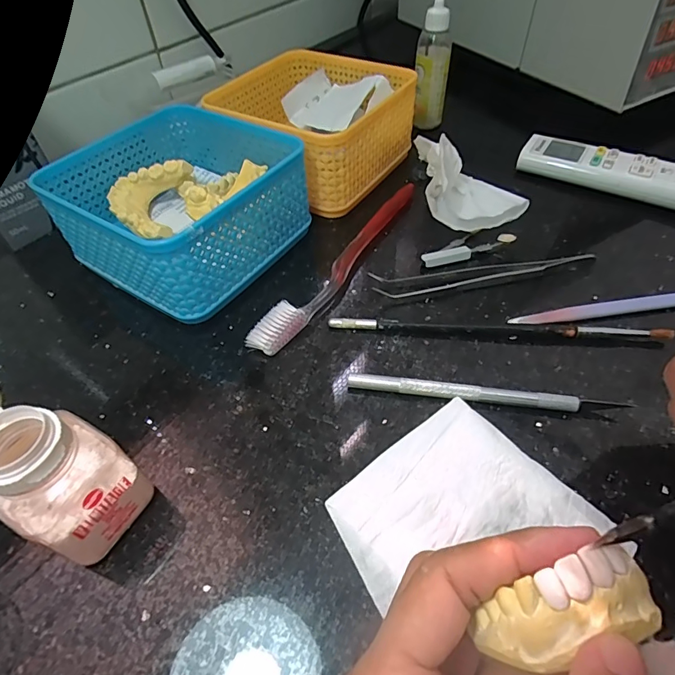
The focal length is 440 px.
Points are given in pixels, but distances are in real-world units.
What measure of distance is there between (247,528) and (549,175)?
1.229 ft

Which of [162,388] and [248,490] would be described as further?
[162,388]

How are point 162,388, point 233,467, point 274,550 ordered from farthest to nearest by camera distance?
point 162,388 > point 233,467 > point 274,550

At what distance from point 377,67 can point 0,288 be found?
330mm

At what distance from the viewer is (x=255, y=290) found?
288mm

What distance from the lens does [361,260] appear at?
0.302 meters

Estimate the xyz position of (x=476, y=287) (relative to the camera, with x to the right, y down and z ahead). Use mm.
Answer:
(87, -31, 276)

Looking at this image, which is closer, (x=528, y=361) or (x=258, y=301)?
(x=528, y=361)

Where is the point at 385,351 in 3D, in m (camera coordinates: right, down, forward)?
(0.027, 0.008, 0.251)

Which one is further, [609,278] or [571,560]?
[609,278]

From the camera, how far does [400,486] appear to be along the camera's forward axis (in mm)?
195

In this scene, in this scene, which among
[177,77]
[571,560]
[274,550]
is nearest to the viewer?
[571,560]

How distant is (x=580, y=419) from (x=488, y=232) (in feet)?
0.474

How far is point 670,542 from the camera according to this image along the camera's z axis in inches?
7.10

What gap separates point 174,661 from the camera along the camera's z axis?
0.532ft

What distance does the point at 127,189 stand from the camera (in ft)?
1.029

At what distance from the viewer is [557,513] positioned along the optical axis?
7.39 inches

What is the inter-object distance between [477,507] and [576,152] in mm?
351

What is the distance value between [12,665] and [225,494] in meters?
0.094

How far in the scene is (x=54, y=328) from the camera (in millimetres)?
273

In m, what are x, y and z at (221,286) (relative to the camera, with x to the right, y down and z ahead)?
(-0.071, -0.031, 0.268)

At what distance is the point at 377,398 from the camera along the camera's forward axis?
0.231m

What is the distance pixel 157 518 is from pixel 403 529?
109mm
